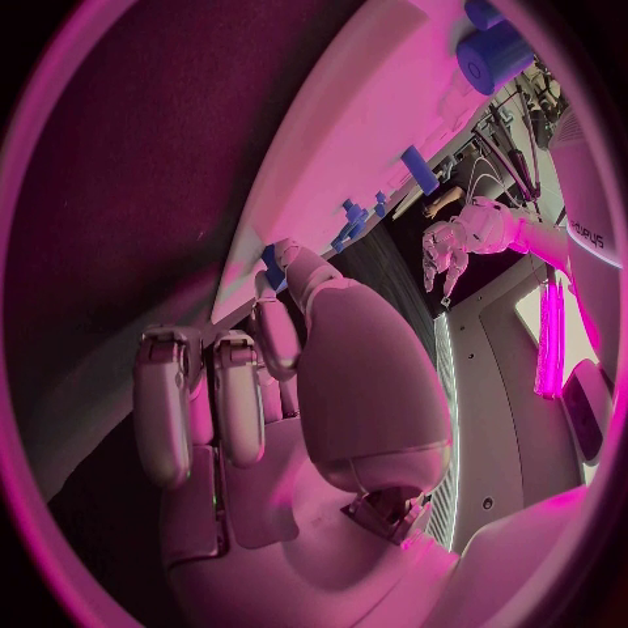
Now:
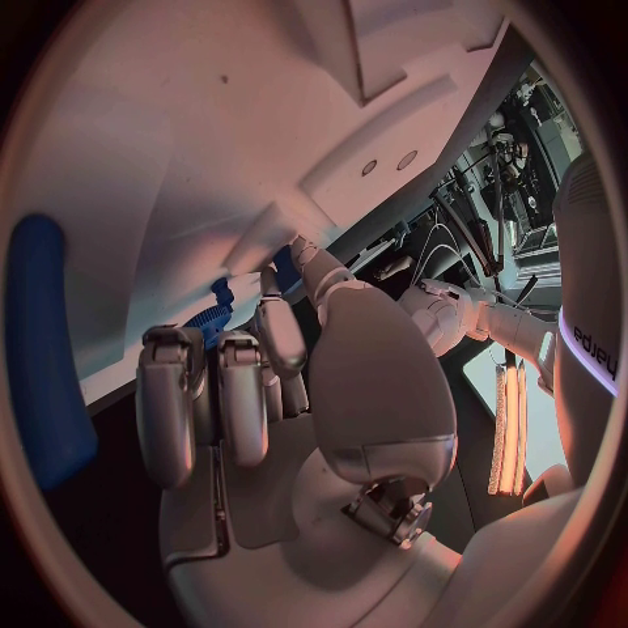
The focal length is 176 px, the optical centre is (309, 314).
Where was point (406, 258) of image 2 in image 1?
[455, 189]
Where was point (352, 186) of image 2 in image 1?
[435, 144]
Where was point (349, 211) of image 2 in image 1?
[430, 155]
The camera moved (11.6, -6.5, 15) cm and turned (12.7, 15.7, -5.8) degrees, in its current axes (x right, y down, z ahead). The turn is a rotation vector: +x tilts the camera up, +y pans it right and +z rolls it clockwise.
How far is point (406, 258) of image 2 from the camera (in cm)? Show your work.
In image 1: (455, 189)
Lens distortion: too large to triangulate
Depth: about 136.2 cm
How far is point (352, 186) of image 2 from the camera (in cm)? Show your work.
In image 1: (435, 144)
Lens distortion: too large to triangulate
Depth: about 11.1 cm
